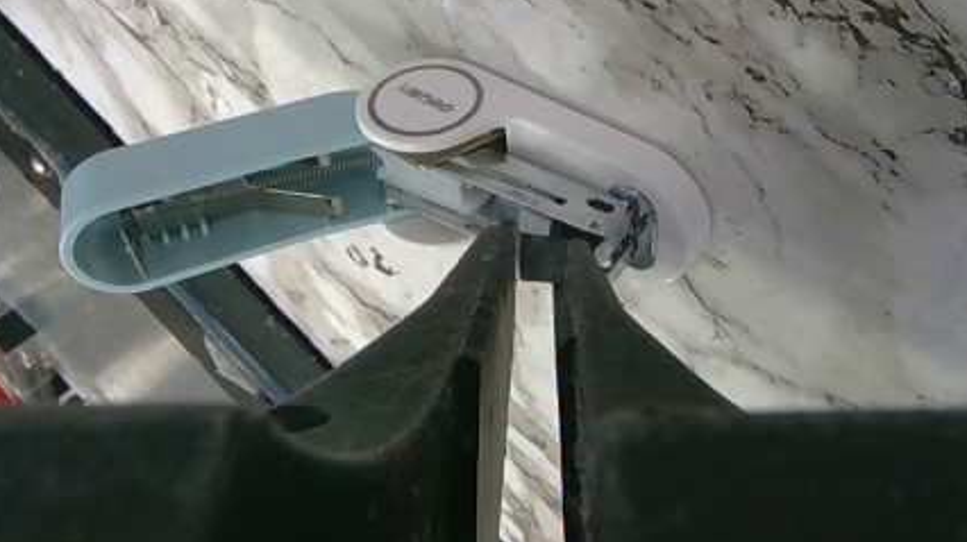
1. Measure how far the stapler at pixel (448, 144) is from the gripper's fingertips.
2.5 cm
